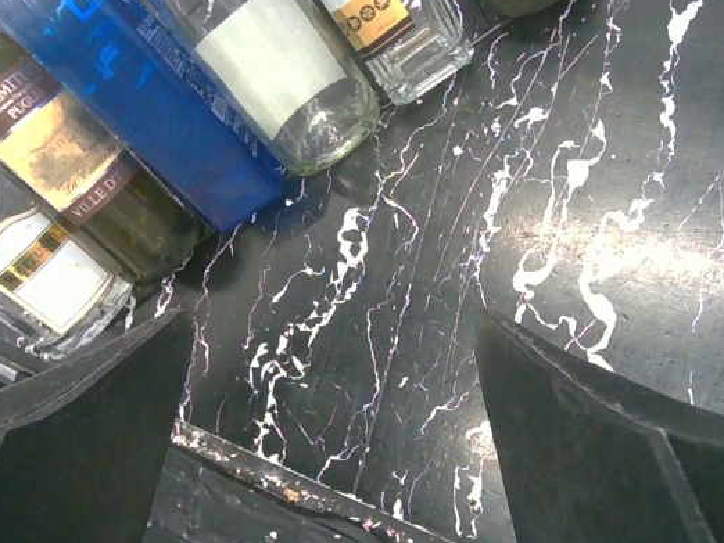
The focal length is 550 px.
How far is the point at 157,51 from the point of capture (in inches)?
12.74

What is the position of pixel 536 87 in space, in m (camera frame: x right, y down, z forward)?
(0.117, -0.124, 0.367)

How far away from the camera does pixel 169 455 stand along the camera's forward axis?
0.454 m

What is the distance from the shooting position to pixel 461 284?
1.228 ft

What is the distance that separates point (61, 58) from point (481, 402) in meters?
0.341

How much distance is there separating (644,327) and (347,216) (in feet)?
0.687

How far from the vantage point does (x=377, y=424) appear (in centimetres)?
38.7

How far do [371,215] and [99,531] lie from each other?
0.325 meters

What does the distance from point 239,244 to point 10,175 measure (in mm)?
170

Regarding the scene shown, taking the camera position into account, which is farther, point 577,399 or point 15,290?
point 15,290

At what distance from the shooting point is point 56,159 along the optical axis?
0.349 m

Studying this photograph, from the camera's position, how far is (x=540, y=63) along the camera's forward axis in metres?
0.368

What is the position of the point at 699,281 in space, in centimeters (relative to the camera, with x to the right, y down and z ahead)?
(19.7, 0.6, 32.5)

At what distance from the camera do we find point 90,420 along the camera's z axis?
8.9 centimetres

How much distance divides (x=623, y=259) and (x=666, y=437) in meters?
0.298

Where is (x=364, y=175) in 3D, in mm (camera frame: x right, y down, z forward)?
(1, -72, 407)

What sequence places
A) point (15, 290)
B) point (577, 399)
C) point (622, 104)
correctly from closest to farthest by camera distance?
point (577, 399), point (622, 104), point (15, 290)

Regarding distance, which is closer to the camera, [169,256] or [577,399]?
[577,399]

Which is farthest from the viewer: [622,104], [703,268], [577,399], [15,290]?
[15,290]

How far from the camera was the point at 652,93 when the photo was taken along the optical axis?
1.121ft

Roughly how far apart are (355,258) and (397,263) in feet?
0.106

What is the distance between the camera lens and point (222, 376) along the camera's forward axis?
1.432 ft

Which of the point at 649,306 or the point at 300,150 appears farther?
the point at 300,150
